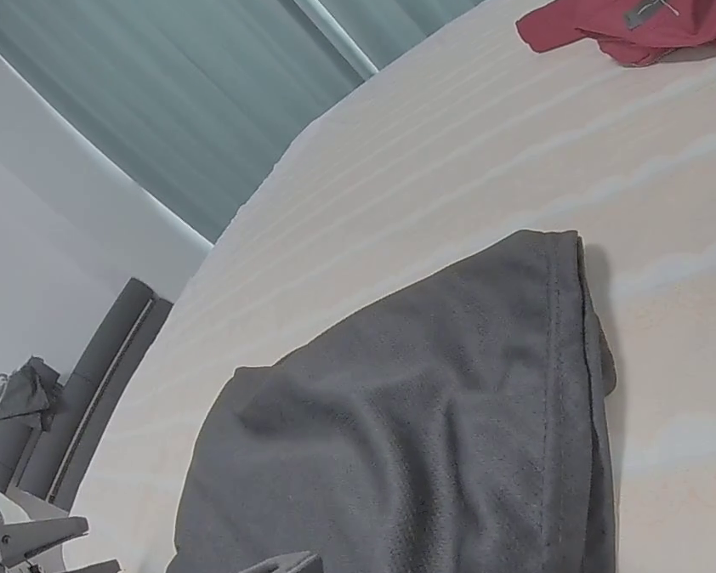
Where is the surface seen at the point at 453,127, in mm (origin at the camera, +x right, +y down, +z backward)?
(95, -171, -459)

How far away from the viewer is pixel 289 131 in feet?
6.536

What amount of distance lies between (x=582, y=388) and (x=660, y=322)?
4.3 centimetres

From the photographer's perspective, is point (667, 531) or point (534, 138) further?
point (534, 138)

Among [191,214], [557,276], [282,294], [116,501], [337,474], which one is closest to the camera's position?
[557,276]

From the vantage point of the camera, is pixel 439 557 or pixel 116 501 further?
pixel 116 501

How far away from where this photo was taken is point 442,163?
0.406 m

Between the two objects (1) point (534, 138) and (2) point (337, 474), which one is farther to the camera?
(1) point (534, 138)

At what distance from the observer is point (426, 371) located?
0.196 m

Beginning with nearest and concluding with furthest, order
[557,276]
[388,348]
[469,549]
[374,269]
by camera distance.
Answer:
[469,549], [557,276], [388,348], [374,269]

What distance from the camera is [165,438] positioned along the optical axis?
0.541 metres

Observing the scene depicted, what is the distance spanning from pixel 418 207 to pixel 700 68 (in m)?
0.242

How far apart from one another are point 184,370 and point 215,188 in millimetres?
1919

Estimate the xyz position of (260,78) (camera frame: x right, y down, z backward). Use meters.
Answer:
(-0.439, -0.857, -1.843)

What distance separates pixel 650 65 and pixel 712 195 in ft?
0.559

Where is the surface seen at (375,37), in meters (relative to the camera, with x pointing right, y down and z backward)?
(0.018, -0.916, -1.570)

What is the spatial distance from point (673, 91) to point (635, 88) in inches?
1.41

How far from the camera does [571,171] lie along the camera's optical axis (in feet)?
0.799

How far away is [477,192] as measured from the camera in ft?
1.031

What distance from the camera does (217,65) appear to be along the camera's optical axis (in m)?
1.852

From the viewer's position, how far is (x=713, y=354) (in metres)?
0.114

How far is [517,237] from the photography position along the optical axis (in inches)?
8.05

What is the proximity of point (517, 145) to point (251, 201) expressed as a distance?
3.630 ft
